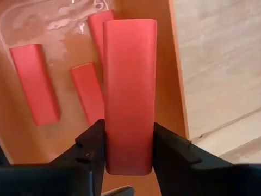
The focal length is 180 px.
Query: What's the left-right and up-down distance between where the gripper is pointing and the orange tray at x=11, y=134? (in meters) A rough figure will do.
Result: left by 0.09 m and down by 0.02 m
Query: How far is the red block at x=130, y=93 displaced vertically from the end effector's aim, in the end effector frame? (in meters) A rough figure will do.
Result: up by 0.03 m
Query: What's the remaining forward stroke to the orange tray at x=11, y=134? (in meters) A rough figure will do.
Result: 0.03 m
